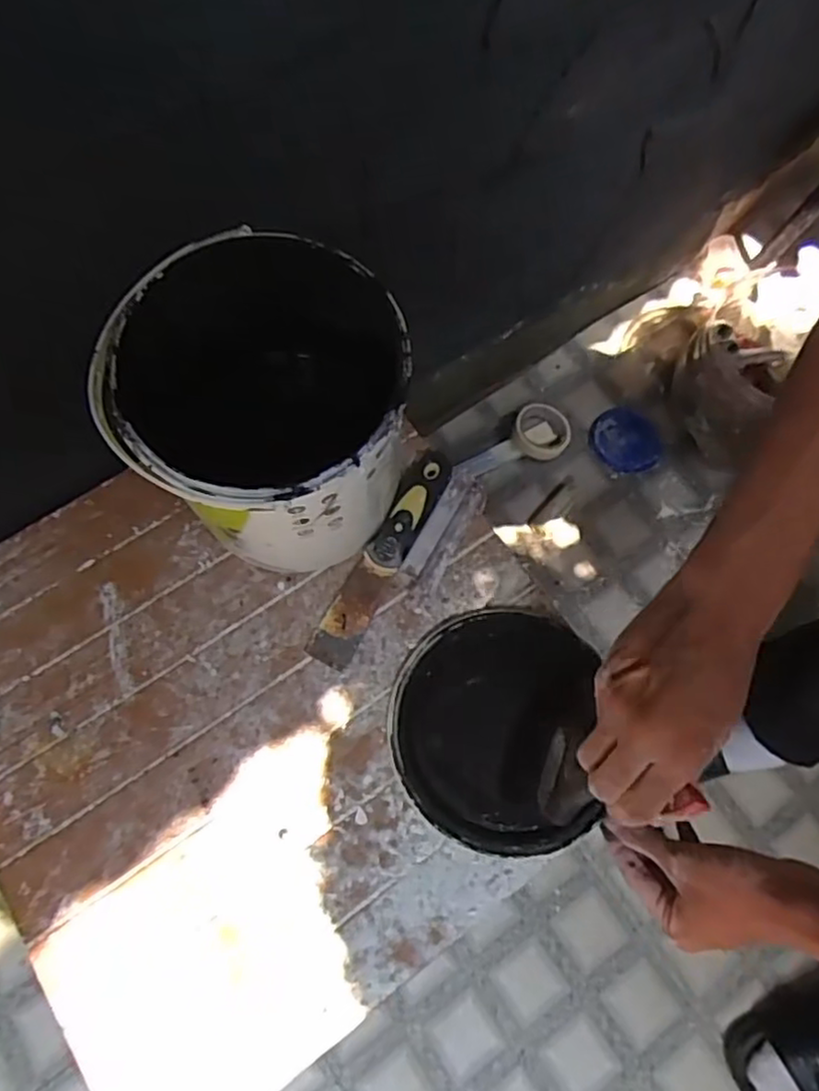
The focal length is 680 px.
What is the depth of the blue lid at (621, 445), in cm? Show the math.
Edge pixels: (588, 441), (662, 441)
Actual size parallel to the image plane ≈ 12.1 cm
Size in the image = 662 - 588 = 74 px
Distance = focal length * actual size / size in the image = 680 * 12.1 / 74 = 111.2 cm
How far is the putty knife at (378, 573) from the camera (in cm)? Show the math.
Edge pixels: (441, 452), (323, 662)
Actual size parallel to the image plane ≈ 19.5 cm
Size in the image = sqrt((441 - 323)^2 + (662 - 452)^2) = 241 px
Distance = focal length * actual size / size in the image = 680 * 19.5 / 241 = 55.0 cm
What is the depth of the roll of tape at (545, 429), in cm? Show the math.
Edge pixels: (511, 433), (572, 433)
Actual size parallel to the image plane ≈ 9.6 cm
Size in the image = 572 - 511 = 61 px
Distance = focal length * actual size / size in the image = 680 * 9.6 / 61 = 107.0 cm
